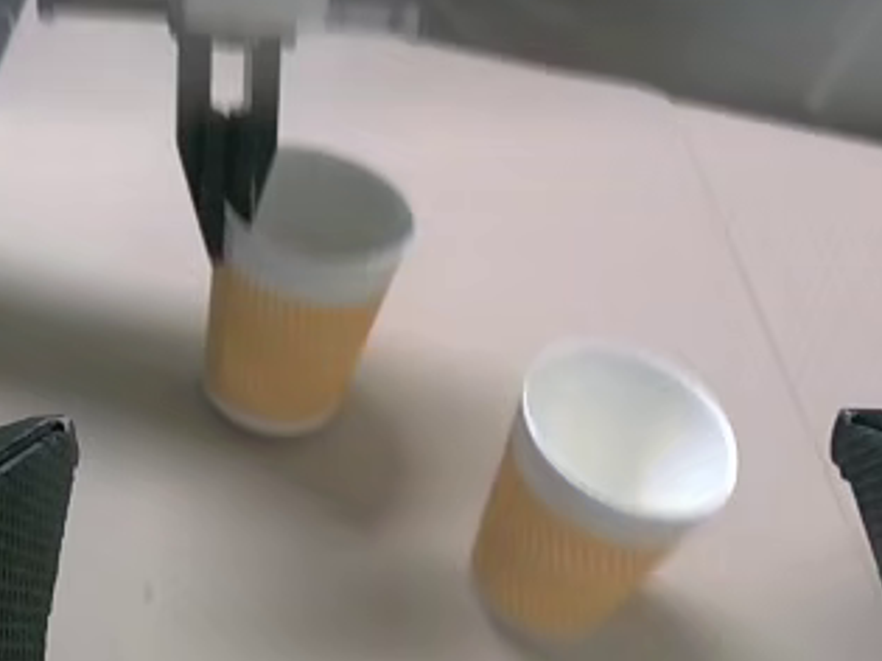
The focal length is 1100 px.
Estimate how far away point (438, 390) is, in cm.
44.8
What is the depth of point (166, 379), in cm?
41.7
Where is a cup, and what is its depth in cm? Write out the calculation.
Position in the image: (620, 457)
Opposite edges: (564, 639), (652, 358)
Size in the image = sqrt((652 - 564)^2 + (639 - 358)^2) = 294 px
Physical size ≈ 9.9 cm
Depth = focal length * physical size / size in the image = 1100 * 9.9 / 294 = 37.0 cm
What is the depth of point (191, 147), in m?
0.346
